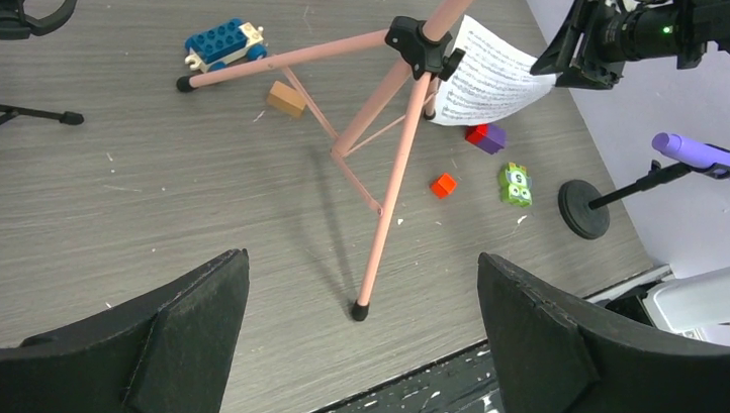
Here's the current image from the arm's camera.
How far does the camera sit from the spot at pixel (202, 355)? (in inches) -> 4.2 in
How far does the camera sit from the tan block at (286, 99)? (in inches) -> 23.2 in
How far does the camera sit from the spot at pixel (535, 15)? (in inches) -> 39.1 in
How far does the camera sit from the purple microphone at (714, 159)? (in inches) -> 23.2 in
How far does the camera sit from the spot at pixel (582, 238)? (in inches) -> 30.4 in
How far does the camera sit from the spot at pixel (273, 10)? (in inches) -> 26.1 in
